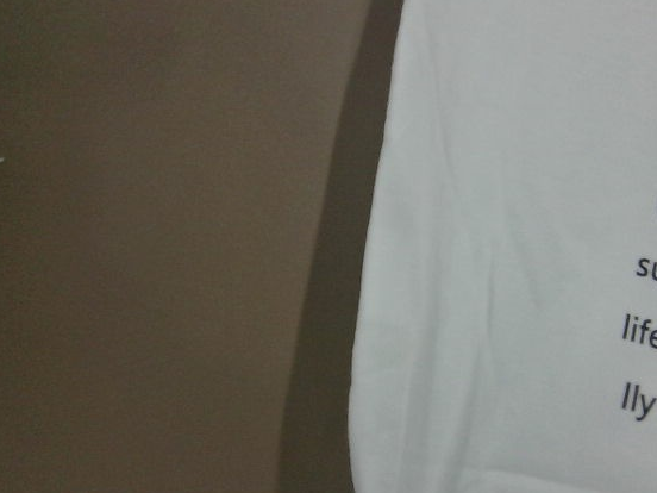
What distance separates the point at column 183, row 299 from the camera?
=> 172 mm
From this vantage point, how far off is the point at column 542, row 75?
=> 189 mm
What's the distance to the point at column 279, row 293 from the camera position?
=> 175 mm
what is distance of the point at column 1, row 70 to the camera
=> 175 mm
